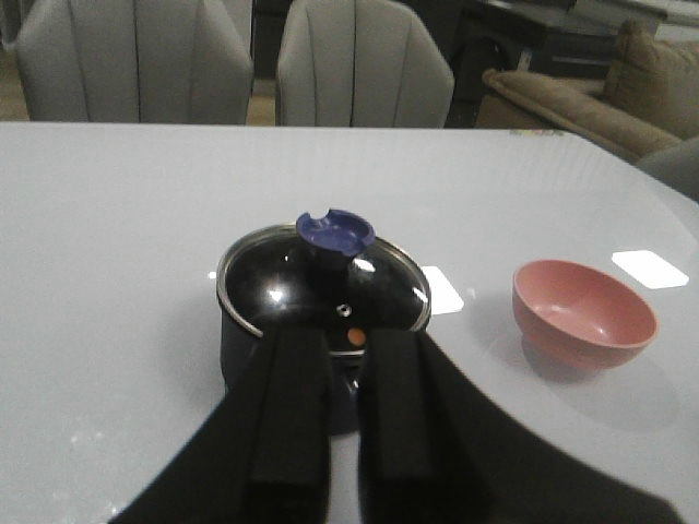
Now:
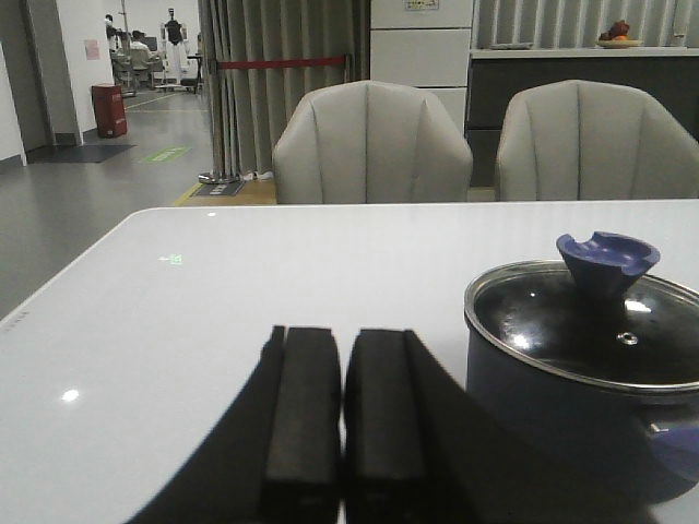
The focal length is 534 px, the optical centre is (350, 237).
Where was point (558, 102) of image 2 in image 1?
[337, 13]
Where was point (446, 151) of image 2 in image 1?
[225, 55]
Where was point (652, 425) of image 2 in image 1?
[354, 382]
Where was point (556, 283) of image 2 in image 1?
[296, 252]
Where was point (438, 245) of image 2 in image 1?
[210, 177]
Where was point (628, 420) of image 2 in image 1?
[337, 377]
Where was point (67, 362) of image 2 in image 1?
out of view
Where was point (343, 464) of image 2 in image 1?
on the gripper
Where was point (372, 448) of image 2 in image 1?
on the gripper
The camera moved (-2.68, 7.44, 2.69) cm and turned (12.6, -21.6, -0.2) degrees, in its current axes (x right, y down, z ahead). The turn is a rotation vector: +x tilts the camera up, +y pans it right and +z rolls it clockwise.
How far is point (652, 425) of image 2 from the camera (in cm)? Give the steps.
In image 1: (354, 382)
Lens distortion: small
Corrected for the turn = (354, 382) rotated by (-12.6, 21.6, 0.2) degrees = (577, 539)
Shift in y = 539 − 425 = 114 px
Pixels from centre = 539 − 237 = 302 px
Depth = (focal length × move down − pixels from centre × move ahead) / shift = (534 × 7.44 − 302 × 2.69) / 114 = (3972.96 − 812.38) / 114 = 3160.58 / 114 = 27.7 cm
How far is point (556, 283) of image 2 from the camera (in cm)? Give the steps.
In image 1: (296, 252)
Lens distortion: small
Corrected for the turn = (296, 252) rotated by (-12.6, 21.6, 0.2) degrees = (504, 377)
Shift in y = 377 − 283 = 94 px
Pixels from centre = 377 − 237 = 140 px
Depth = (focal length × move down − pixels from centre × move ahead) / shift = (534 × 7.44 − 140 × 2.69) / 94 = (3972.96 − 376.6) / 94 = 3596.36 / 94 = 38.3 cm
